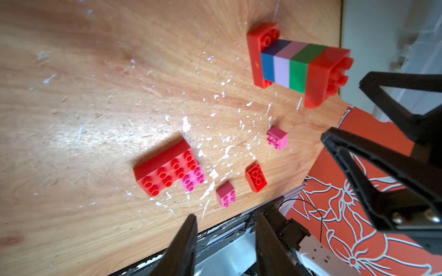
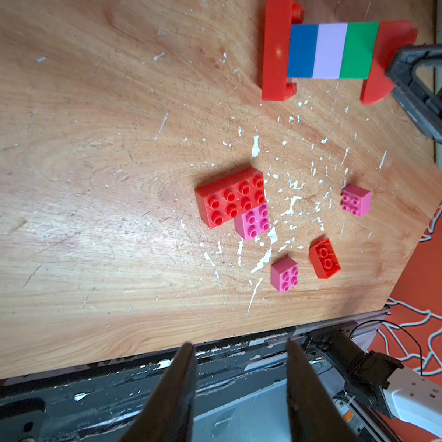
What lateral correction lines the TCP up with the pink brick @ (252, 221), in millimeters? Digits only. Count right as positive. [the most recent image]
16
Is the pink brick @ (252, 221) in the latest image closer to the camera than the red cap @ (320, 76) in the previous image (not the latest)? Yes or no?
no
